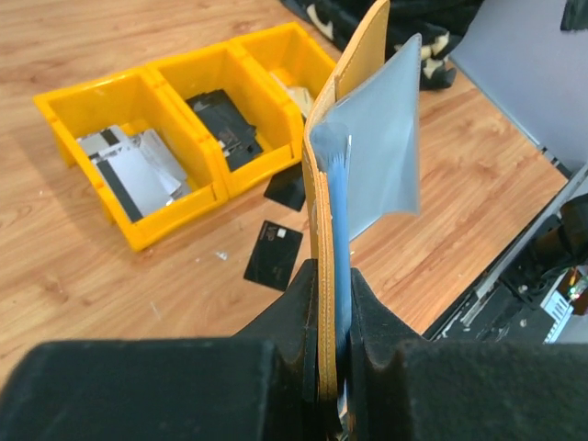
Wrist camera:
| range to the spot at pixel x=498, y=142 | 0.704 m |
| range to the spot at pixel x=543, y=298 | 0.557 m |
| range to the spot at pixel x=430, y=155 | 0.642 m |
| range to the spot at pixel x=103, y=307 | 0.422 m |
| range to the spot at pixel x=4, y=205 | 0.448 m |
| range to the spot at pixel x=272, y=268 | 0.483 m |
